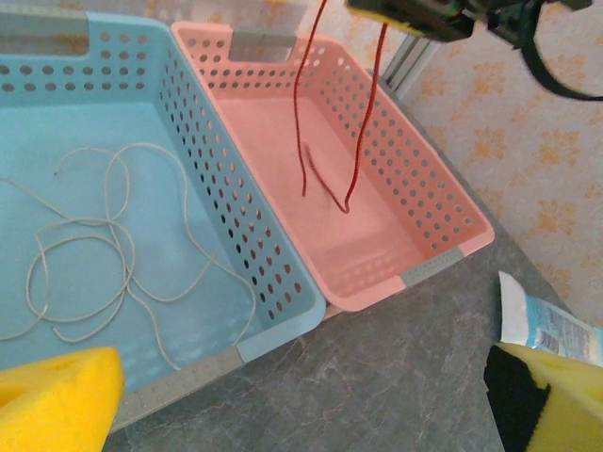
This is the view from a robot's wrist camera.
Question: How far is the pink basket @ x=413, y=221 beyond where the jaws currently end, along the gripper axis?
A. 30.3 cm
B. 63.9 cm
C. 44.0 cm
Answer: A.

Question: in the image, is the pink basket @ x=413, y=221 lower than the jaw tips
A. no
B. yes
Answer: A.

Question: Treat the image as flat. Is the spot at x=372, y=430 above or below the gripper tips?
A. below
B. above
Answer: A.

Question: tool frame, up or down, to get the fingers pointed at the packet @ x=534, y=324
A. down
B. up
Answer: A.

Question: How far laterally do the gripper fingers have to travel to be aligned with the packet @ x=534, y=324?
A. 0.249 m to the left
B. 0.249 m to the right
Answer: B.

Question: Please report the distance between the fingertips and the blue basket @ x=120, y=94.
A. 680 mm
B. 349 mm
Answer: B.

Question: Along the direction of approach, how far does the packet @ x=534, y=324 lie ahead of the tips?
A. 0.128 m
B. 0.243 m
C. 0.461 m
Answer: B.

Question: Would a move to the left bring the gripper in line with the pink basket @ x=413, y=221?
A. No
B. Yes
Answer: A.

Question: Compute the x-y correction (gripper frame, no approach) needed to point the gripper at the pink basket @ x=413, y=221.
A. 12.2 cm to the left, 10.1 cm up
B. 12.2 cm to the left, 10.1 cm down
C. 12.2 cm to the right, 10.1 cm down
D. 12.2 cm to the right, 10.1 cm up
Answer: C.

